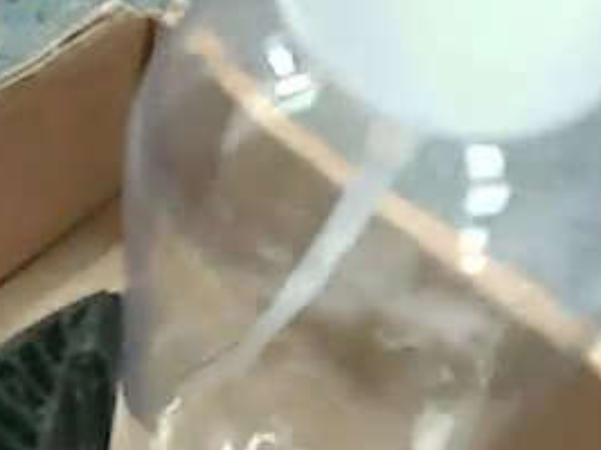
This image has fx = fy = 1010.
Input: What's the range from the camera to point <588, 401>? (in inches) Use a full sentence.
Output: Along the camera's viewing axis, point <588, 401> is 5.1 inches out.
Input: Work out how far point <84, 217> is from the camera's viewpoint. (in inches) Use a full sentence.
Output: The camera depth at point <84, 217> is 6.8 inches.
Input: Tell me the distance from the viewpoint to point <7, 313>. (in inches) Use a full sentence.
Output: The camera sees point <7, 313> at a depth of 6.4 inches.
Input: What's the 3D distance point <577, 237> to point <223, 48>? (in inches) Use a full sentence.
Output: As the crow flies, point <577, 237> to point <223, 48> is 1.2 inches.
Input: Next: depth of point <5, 210> minus depth of point <223, 48>. (in inches) Use a full sentence.
Output: Relative to the camera, point <5, 210> is deeper than point <223, 48> by 3.1 inches.
